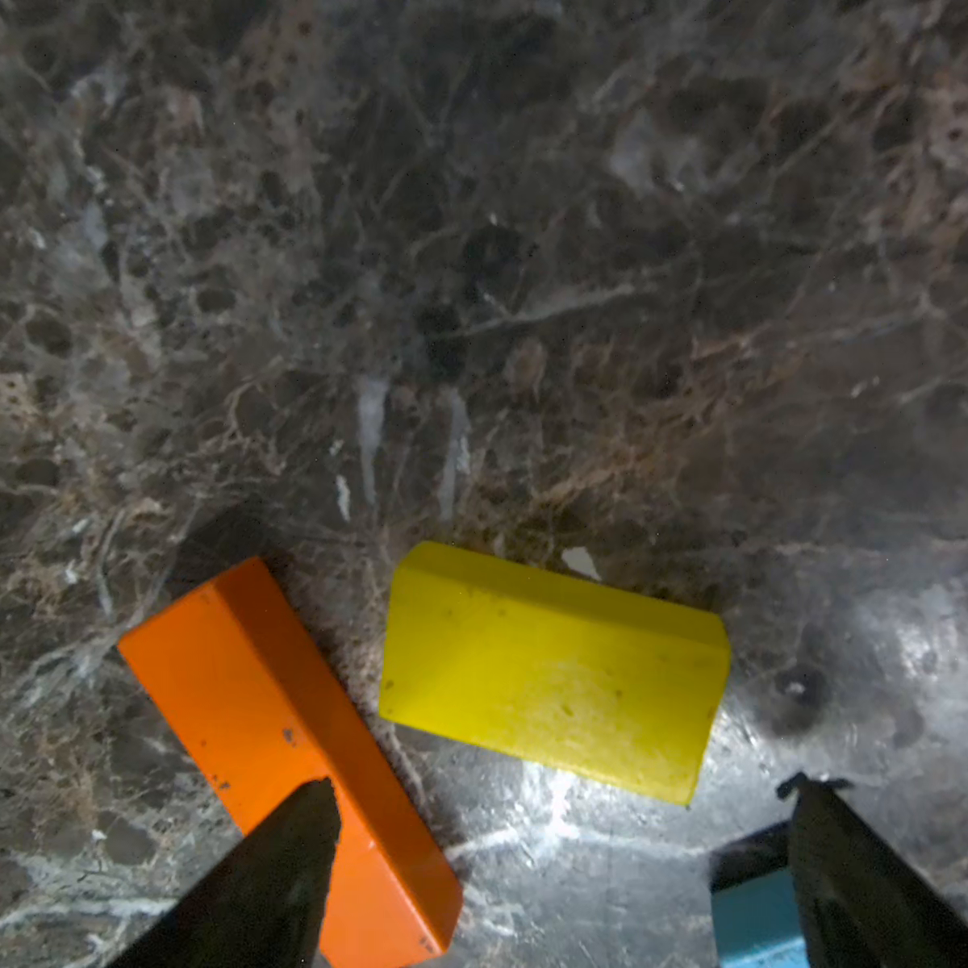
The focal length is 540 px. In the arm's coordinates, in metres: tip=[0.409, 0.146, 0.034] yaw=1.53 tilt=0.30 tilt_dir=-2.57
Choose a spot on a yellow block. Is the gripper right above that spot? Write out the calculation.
Yellow block: at (545, 667)
Where the gripper would land: (565, 783)
Gap right in the picture: about -0.004 m
Gap up in the picture: about 0.022 m
Picture right, in the arm's axes = (cos(yaw), sin(yaw)) = (cos(1.53), sin(1.53)) = (0.041, 0.999)
Picture up, in the arm's axes = (-sin(yaw), cos(yaw)) = (-0.999, 0.041)
Move = gap right * picture right + gap up * picture up = -0.004 * (0.041, 0.999) + 0.022 * (-0.999, 0.041) = (-0.022, -0.003) m
New position = tip + move = (0.409, 0.146) + (-0.022, -0.003) = (0.387, 0.143) m
Length of the move = sqrt((-0.022)^2 + (-0.003)^2) = 0.022 m
Lined up (within 0.02 m)? 0.022 >= 0.02, so no
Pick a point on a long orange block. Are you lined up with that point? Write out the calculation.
Long orange block: at (234, 673)
Where the gripper would land: (565, 783)
Gap right in the picture: about -0.066 m
Gap up in the picture: about 0.014 m
Picture right, in the arm's axes = (cos(yaw), sin(yaw)) = (cos(1.53), sin(1.53)) = (0.041, 0.999)
Picture up, in the arm's axes = (-sin(yaw), cos(yaw)) = (-0.999, 0.041)
Move = gap right * picture right + gap up * picture up = -0.066 * (0.041, 0.999) + 0.014 * (-0.999, 0.041) = (-0.017, -0.065) m
New position = tip + move = (0.409, 0.146) + (-0.017, -0.065) = (0.392, 0.081) m
Length of the move = sqrt((-0.017)^2 + (-0.065)^2) = 0.067 m
Lined up (within 0.02 m)? 0.067 >= 0.02, so no
